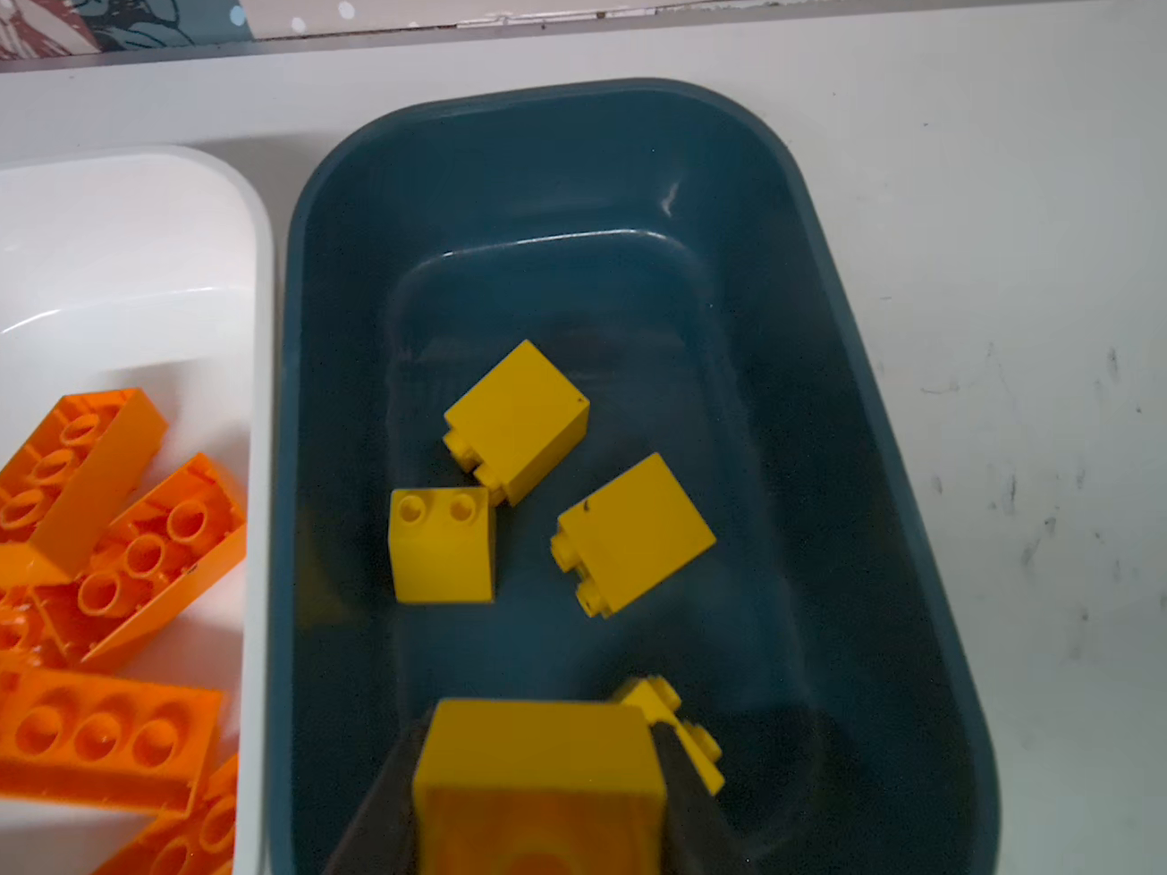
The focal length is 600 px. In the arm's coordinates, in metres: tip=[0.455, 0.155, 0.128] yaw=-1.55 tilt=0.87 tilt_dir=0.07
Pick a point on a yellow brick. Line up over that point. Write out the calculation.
Yellow brick: at (538, 808)
Where the gripper would land: (532, 752)
Gap right in the image ≈ 0.002 m
Gap up in the image ≈ -0.005 m
Image right, in the arm's axes = (cos(yaw), sin(yaw)) = (cos(-1.55), sin(-1.55)) = (0.021, -1.000)
Image up, in the arm's axes = (-sin(yaw), cos(yaw)) = (1.000, 0.021)
Move = gap right × image right + gap up × image up = 0.002 × (0.021, -1.000) + (-0.005) × (1.000, 0.021) = (-0.005, -0.002) m
Goal = tip + move = (0.455, 0.155) + (-0.005, -0.002) = (0.450, 0.153) m
Length of the move = √((-0.005)² + (-0.002)²) = 0.005 m
Lined up to begin with (within 0.02 m)? 0.005 < 0.02, so yes
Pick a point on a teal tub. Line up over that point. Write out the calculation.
Teal tub: at (832, 302)
Where the gripper would land: (532, 752)
Gap right in the image ≈ 0.085 m
Gap up in the image ≈ 0.104 m
Image right, in the arm's axes = (cos(yaw), sin(yaw)) = (cos(-1.55), sin(-1.55)) = (0.021, -1.000)
Image up, in the arm's axes = (-sin(yaw), cos(yaw)) = (1.000, 0.021)
Move = gap right × image right + gap up × image up = 0.085 × (0.021, -1.000) + 0.104 × (1.000, 0.021) = (0.106, -0.083) m
Goal = tip + move = (0.455, 0.155) + (0.106, -0.083) = (0.561, 0.072) m
Length of the move = √(0.106² + (-0.083)²) = 0.135 m
Lined up to begin with (within 0.02 m)? 0.135 ≥ 0.02, so no
